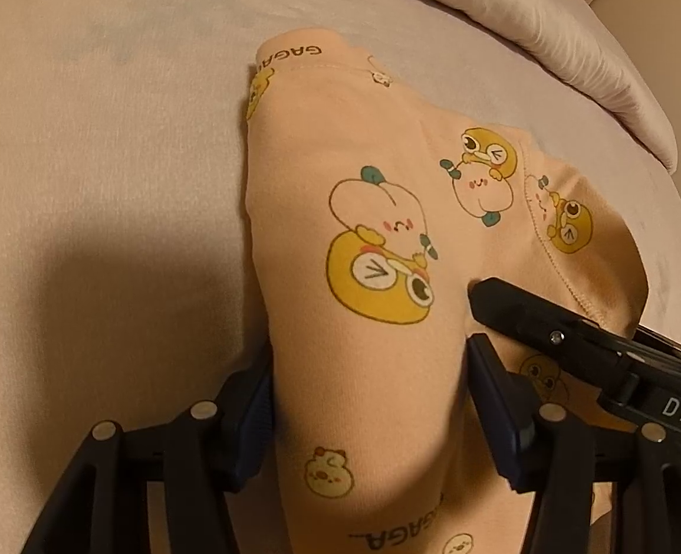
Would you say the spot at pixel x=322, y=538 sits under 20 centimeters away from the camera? Yes
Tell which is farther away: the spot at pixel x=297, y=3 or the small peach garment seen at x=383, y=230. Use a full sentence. Of the spot at pixel x=297, y=3 and the small peach garment seen at x=383, y=230, the one sitting further away is the spot at pixel x=297, y=3.
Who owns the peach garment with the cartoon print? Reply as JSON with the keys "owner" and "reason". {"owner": null, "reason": "The photo does not show who owns the garment."}
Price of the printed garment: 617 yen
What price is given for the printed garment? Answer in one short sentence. The printed garment's price is 617 yen.
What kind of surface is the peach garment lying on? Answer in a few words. A pale, smooth fabric surface
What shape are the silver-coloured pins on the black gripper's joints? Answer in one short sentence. The pins are round.
